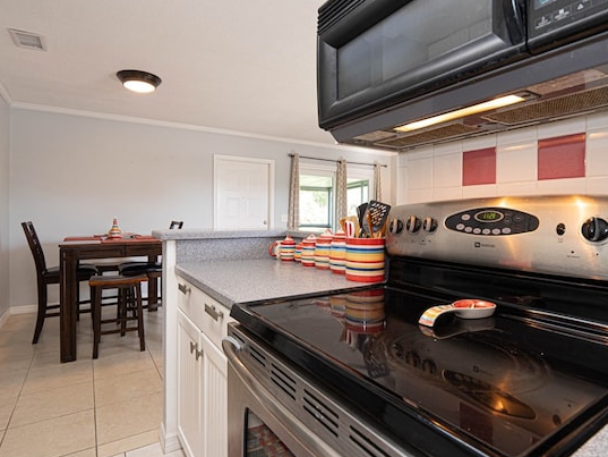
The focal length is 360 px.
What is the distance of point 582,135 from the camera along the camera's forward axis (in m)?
0.83

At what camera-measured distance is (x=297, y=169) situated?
18.6 feet

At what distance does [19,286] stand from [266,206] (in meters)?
3.15

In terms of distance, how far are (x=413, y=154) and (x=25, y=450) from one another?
7.36 ft

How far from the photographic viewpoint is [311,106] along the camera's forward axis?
4105 mm

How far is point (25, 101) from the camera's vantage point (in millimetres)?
4058

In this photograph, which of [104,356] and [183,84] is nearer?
[104,356]

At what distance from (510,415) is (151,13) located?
9.01 ft

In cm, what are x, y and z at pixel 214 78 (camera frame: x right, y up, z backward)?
(-83, 139, -337)

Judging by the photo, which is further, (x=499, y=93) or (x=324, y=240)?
(x=324, y=240)

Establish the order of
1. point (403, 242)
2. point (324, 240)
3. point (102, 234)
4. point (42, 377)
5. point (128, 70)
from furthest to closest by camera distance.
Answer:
point (102, 234) → point (128, 70) → point (42, 377) → point (324, 240) → point (403, 242)

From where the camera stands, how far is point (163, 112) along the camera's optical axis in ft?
14.5

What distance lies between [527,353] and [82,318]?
4.50 metres

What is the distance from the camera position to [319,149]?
6.05 metres

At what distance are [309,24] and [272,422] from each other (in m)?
2.46

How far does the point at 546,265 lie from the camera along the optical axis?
800mm

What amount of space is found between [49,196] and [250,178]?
2.50 m

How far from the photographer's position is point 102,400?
2.26 m

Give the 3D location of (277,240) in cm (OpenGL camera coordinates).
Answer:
(-14, -7, -203)

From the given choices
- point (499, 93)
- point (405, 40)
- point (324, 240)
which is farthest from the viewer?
point (324, 240)

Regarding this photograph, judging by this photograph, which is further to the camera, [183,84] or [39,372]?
[183,84]

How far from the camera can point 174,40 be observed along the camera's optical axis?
2.65m

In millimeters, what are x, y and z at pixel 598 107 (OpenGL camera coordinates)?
(650, 268, -782)
